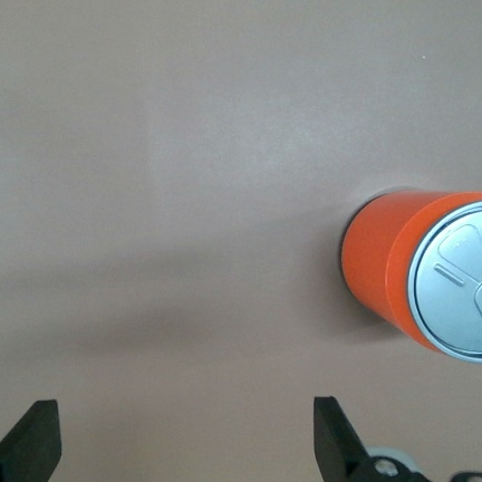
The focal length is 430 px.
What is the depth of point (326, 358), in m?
0.644
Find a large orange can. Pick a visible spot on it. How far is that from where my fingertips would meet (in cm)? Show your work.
Where the fingertips would meet: pixel (187, 404), depth ~ 16.4 cm
Large orange can: pixel (464, 268), depth ~ 42.2 cm
Ahead = object depth - fingertip depth = 42.2 - 16.4 = 25.8 cm
Right of the fingertips ~ 25.6 cm
Down from the fingertips ~ -3.9 cm
Straight-line distance = sqrt(ahead**2 + right**2 + down**2) = sqrt(25.8**2 + 25.6**2 + (-3.9)**2) = 36.6 cm
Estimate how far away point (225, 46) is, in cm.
58.2
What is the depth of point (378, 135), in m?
0.597
